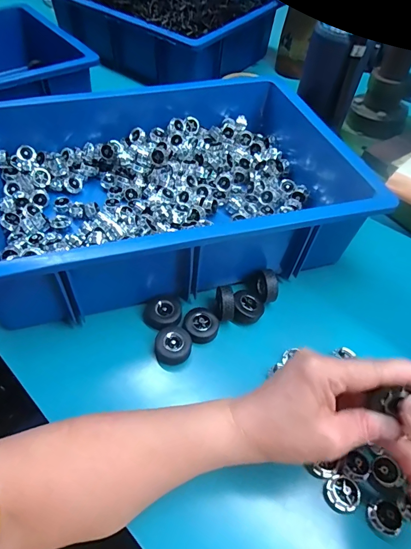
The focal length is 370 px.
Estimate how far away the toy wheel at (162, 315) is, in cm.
40.3
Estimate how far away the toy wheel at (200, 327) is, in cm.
39.0
